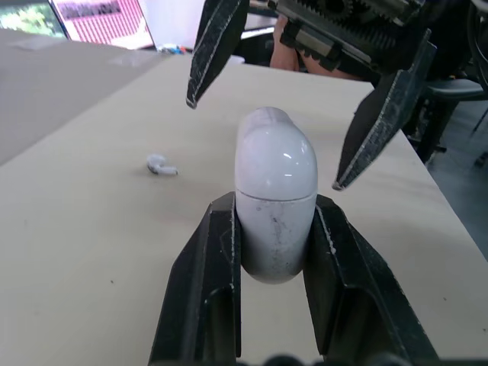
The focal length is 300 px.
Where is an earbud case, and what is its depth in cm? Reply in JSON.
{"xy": [274, 191], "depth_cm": 6.7}
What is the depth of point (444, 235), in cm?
23.0
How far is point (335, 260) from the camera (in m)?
0.06
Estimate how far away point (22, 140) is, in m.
0.27
